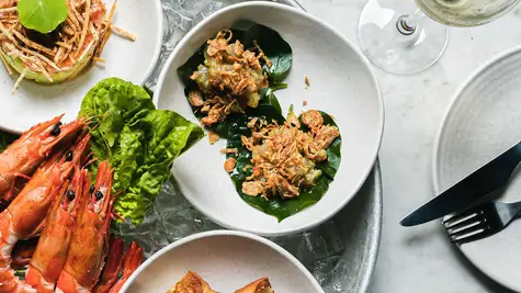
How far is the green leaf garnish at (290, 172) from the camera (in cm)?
72.1
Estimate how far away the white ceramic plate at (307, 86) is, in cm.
71.9
